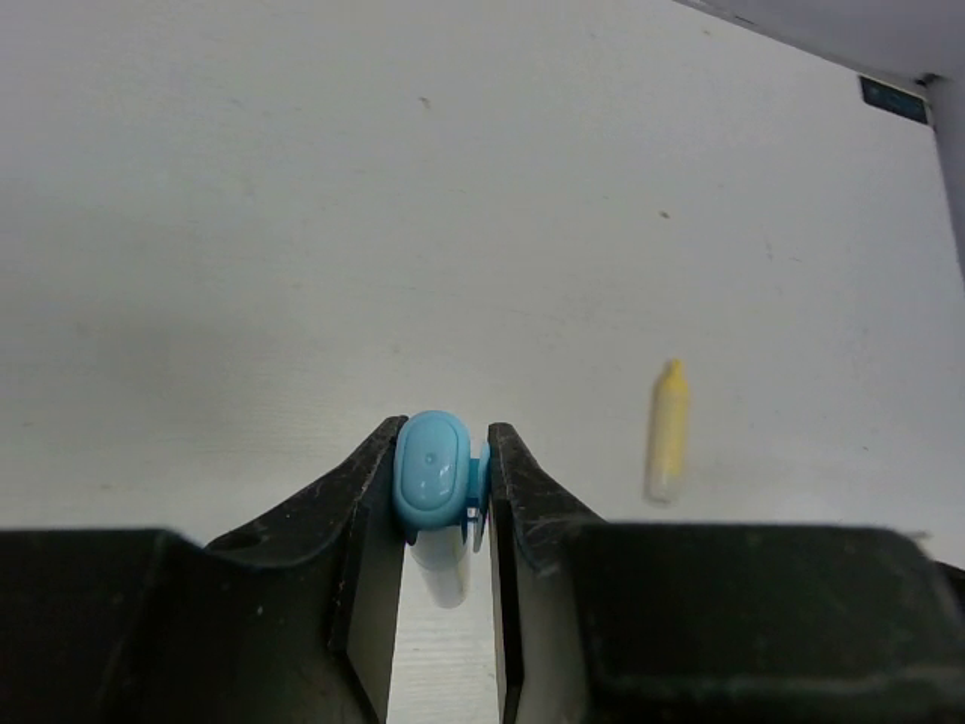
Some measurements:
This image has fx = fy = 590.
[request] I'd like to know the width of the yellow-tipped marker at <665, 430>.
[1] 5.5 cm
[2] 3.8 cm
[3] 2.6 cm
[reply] 3
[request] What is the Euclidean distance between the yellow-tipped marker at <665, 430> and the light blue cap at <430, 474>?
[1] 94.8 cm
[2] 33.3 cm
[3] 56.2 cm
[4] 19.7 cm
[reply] 2
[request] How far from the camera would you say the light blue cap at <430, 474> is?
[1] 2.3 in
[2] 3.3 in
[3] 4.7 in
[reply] 3
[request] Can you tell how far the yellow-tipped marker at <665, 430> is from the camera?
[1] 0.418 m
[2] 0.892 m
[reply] 1
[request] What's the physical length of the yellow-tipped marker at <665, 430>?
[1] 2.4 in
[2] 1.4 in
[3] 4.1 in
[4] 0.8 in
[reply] 3
